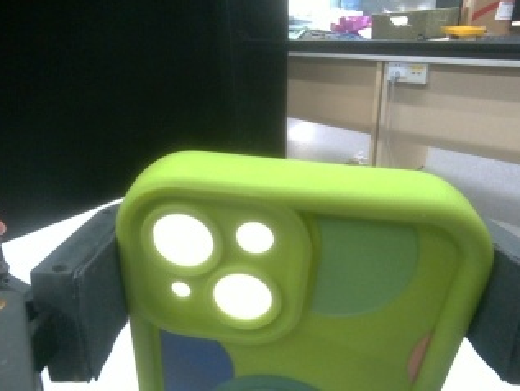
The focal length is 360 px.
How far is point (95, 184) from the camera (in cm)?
115.2
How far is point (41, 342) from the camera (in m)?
0.063
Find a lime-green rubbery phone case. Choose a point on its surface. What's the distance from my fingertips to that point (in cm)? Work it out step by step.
Where the fingertips would meet: pixel (277, 214), depth ≈ 11.2 cm
Lime-green rubbery phone case: pixel (305, 266), depth ≈ 7.4 cm
Forward = object depth - fingertip depth = 7.4 - 11.2 = -3.8 cm
Right of the fingertips ≈ 0.3 cm
Down from the fingertips ≈ 0.8 cm
Straight-line distance = sqrt(forward^2 + right^2 + down^2) = sqrt((-3.8)^2 + 0.3^2 + 0.8^2) = 3.9 cm
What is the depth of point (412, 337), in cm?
7.9
